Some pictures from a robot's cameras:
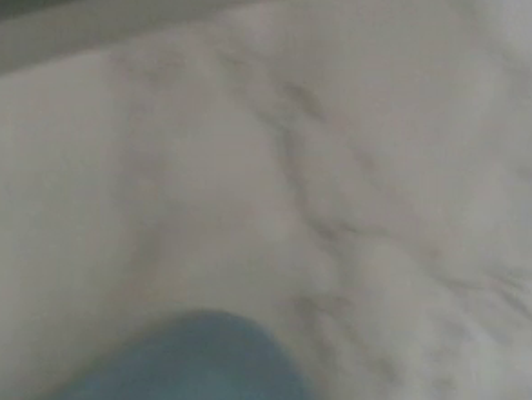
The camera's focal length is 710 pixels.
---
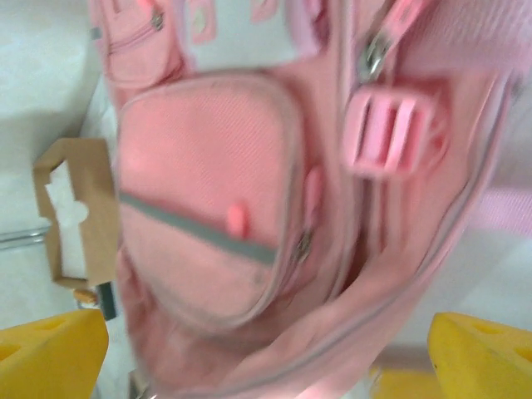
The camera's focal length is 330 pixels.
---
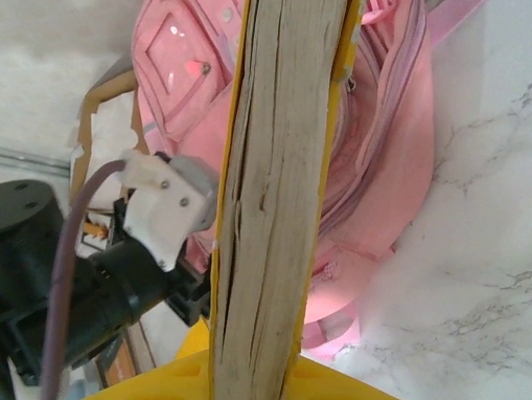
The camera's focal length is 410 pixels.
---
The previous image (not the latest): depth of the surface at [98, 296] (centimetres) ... 55
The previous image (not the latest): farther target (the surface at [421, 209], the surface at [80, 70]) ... surface at [80, 70]
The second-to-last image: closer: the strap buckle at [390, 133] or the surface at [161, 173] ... strap buckle at [390, 133]
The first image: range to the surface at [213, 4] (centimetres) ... 22
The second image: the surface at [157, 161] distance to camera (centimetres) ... 25
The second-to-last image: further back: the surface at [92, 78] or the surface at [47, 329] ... surface at [92, 78]
